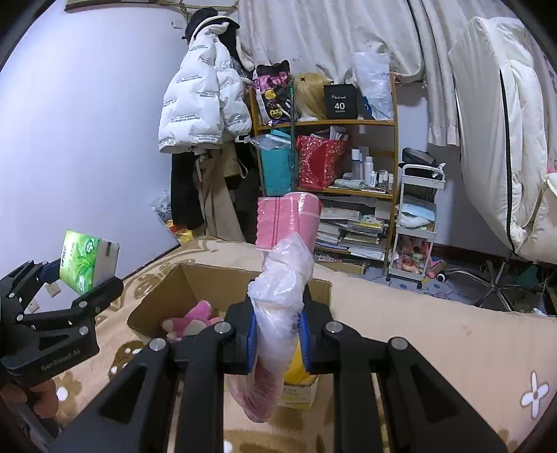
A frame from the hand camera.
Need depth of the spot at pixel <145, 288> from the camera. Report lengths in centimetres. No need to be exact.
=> approximately 46 centimetres
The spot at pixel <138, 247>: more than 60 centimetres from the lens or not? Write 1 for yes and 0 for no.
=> 1
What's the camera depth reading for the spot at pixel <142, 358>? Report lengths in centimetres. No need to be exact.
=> approximately 5 centimetres
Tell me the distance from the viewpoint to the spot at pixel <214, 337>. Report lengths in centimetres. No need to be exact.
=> approximately 7 centimetres
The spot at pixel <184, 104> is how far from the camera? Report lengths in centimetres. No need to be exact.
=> approximately 74 centimetres
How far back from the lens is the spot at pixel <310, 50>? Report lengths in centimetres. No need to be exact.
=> approximately 84 centimetres
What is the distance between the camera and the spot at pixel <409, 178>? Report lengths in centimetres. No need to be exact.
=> approximately 73 centimetres
